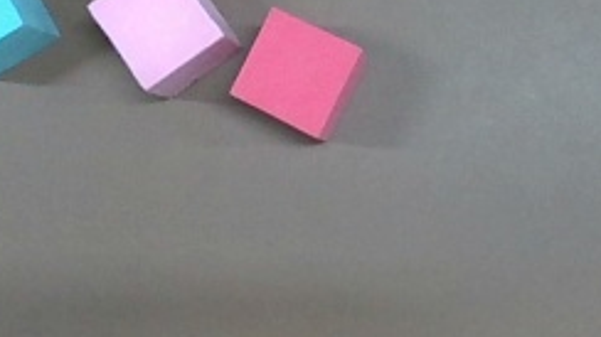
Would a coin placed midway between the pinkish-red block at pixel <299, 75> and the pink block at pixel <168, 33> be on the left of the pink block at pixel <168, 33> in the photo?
No.
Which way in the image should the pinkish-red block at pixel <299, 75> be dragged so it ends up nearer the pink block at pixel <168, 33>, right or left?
Left.
